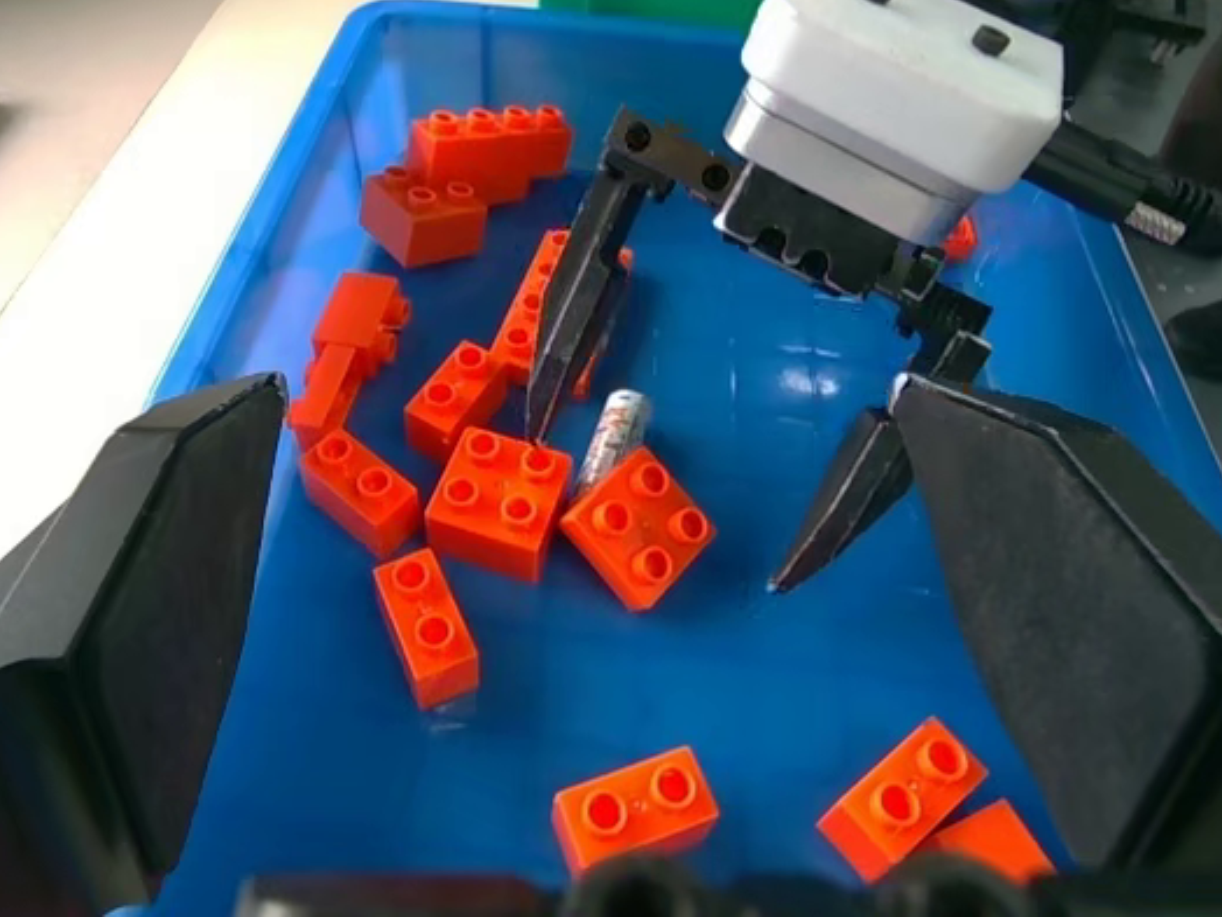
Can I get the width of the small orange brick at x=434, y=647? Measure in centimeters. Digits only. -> 1.5
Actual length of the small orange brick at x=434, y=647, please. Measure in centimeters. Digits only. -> 3.1
